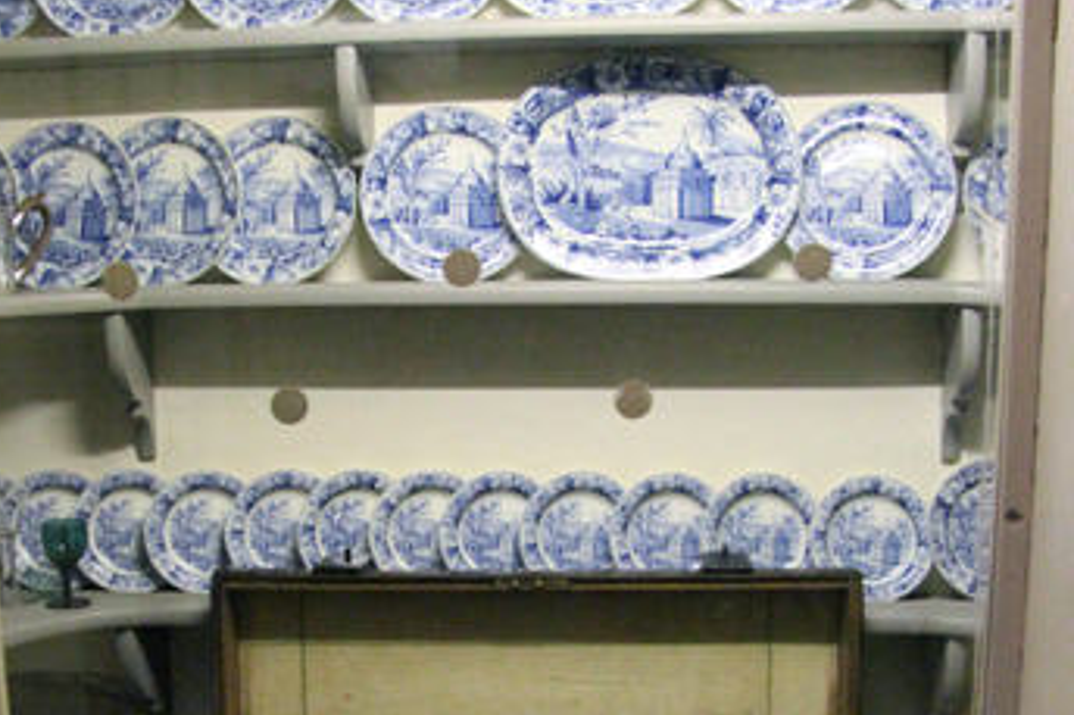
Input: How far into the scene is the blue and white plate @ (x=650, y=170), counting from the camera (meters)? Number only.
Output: 2.49
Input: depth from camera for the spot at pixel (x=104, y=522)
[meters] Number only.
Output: 2.57
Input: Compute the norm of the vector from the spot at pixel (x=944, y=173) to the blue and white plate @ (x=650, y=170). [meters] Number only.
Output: 0.40
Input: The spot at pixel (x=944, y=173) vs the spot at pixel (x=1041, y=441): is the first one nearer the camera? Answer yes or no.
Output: No
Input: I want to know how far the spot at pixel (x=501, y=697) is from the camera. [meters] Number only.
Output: 2.51
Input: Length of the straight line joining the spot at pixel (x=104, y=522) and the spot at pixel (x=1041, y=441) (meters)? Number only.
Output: 1.38
